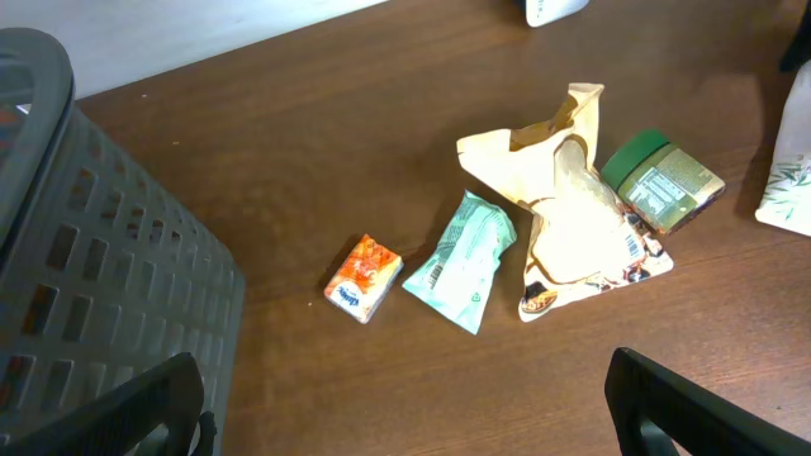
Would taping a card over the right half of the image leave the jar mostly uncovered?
No
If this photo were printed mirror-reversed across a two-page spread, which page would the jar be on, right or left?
Left
